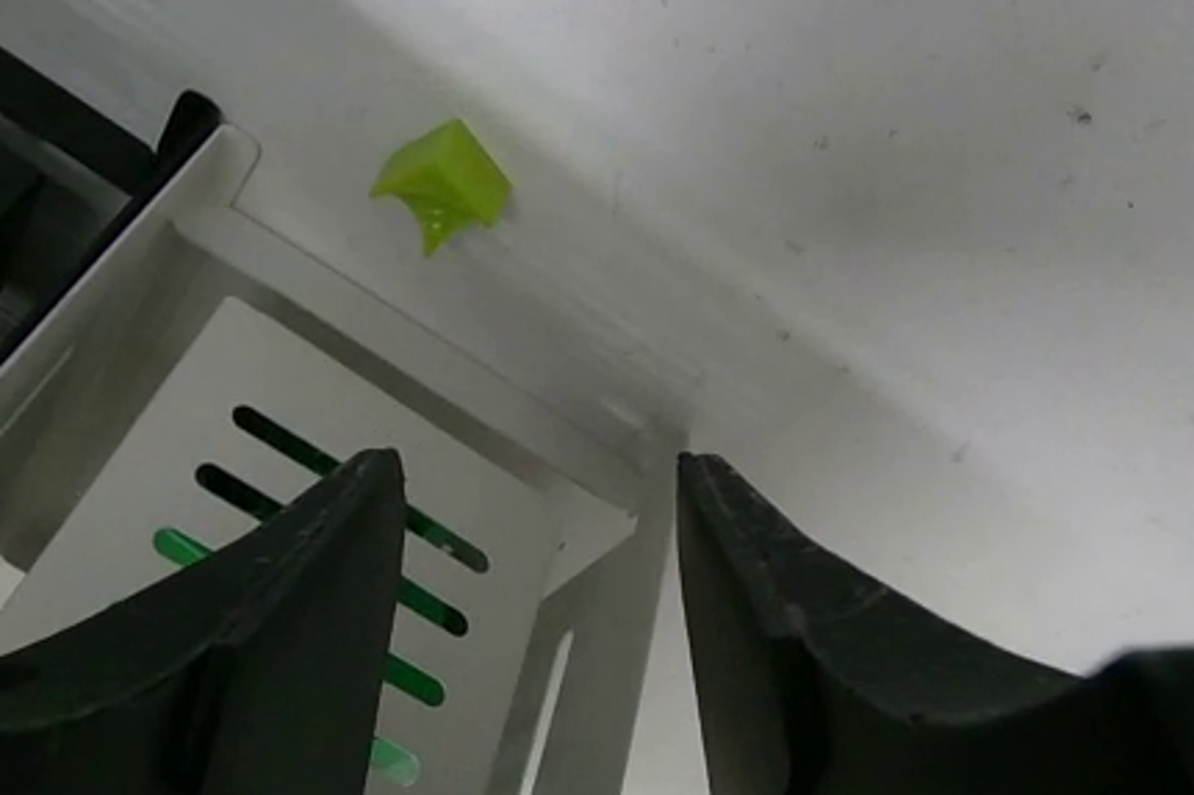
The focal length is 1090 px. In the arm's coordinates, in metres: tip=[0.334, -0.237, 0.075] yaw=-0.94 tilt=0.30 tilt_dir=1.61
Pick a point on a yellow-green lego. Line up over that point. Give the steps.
Yellow-green lego: pixel (447, 175)
Where the gripper would land: (623, 238)
Offset right in the picture ~ -0.027 m
Offset up in the picture ~ 0.016 m
Picture right, in the arm's axes = (cos(yaw), sin(yaw)) = (cos(-0.94), sin(-0.94)) = (0.590, -0.808)
Picture up, in the arm's axes = (-sin(yaw), cos(yaw)) = (0.808, 0.590)
Move = offset right * picture right + offset up * picture up = -0.027 * (0.590, -0.808) + 0.016 * (0.808, 0.590) = (-0.003, 0.031) m
New position = tip + move = (0.334, -0.237) + (-0.003, 0.031) = (0.331, -0.206) m
Distance to move = sqrt((-0.003)**2 + 0.031**2) = 0.031 m
Lined up to begin with (within 0.02 m)? 0.031 >= 0.02, so no
